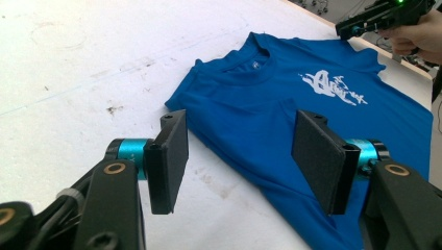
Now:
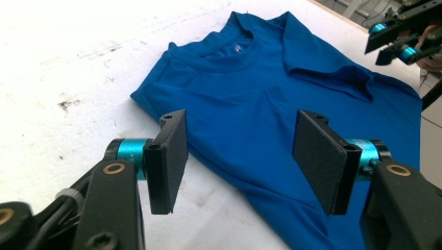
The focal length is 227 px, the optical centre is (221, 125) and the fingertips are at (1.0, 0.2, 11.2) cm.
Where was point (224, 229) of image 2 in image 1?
[244, 218]
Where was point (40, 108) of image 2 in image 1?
[92, 112]
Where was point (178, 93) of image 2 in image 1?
[205, 102]
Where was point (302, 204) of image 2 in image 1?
[312, 199]
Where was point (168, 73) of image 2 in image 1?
[195, 85]
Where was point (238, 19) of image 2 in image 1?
[255, 38]
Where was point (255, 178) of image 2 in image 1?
[272, 175]
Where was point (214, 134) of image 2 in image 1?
[235, 138]
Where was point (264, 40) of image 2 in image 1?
[279, 57]
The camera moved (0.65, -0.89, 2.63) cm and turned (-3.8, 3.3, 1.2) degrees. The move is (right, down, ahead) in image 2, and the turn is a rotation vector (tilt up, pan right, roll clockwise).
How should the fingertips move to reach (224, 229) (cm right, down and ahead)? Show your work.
In image 1: (244, 218)
Lens distortion: small
Without the rotation = (244, 218) rotated by (3.8, -3.3, -1.2) degrees = (232, 200)
Shift in y = 200 − 229 = -29 px
Pixels from centre = 200 − 125 = 75 px
Depth = (focal length × move down − pixels from centre × move ahead) ÷ shift = (227 × (-0.89) − 75 × 2.63) ÷ (-29) = (-202.03 − 197.25) ÷ (-29) = -399.28 ÷ (-29) = 13.8 cm
Right of the camera = (x − centre x) × depth ÷ focal length = (224 − 221) × 13.8 ÷ 227 = 0.2 cm
Down from the camera = (y − centre y) × depth ÷ focal length = (229 − 125) × 13.8 ÷ 227 = 6.3 cm
From the fingertips = (right, down, depth) − fingertips = (0.2, 6.3, 13.8) − (1.0, 0.2, 11.2) = (-0.8, 6.1, 2.6) cm
Between the fingers? no
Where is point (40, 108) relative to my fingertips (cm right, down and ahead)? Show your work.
In image 1: (92, 112)
Lens distortion: small
Without the rotation = (92, 112) rotated by (3.8, -3.3, -1.2) degrees = (73, 99)
Shift in x = 73 − 40 = 33 px
Pixels from centre = 73 − 221 = -148 px
Depth = (focal length × move right − pixels from centre × move ahead) ÷ shift = (227 × 0.65 − (-148) × 2.63) ÷ 33 = (147.55 − (-389.24)) ÷ 33 = 536.79 ÷ 33 = 16.3 cm
Right of the camera ≈ -13.2 cm
Down from the camera ≈ -1.2 cm
From the fingertips = (right, down, depth) − fingertips = (-13.2, -1.2, 16.3) − (1.0, 0.2, 11.2) = (-14.2, -1.4, 5.1) cm
Between the fingers? no
